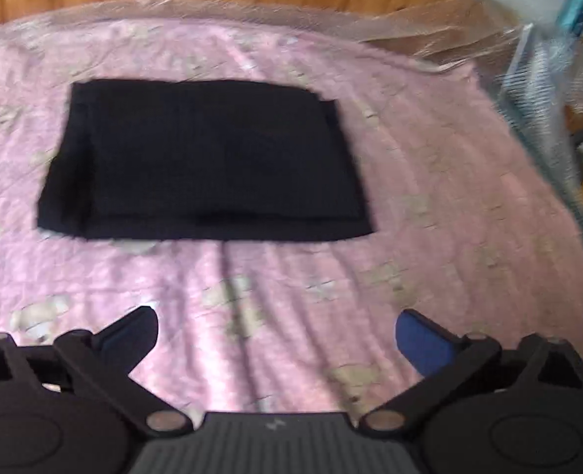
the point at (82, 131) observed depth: 363 mm
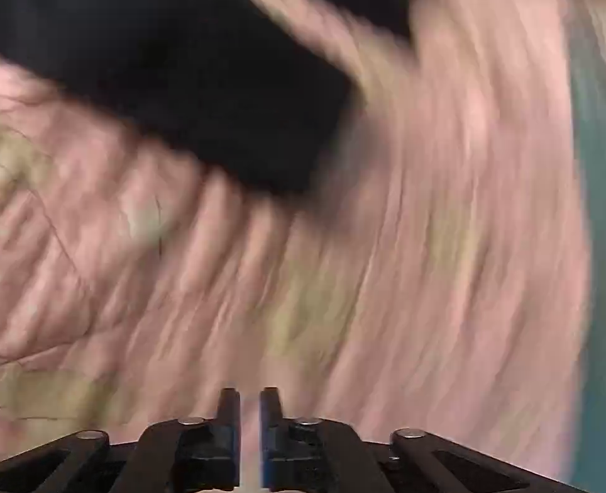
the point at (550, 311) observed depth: 361 mm
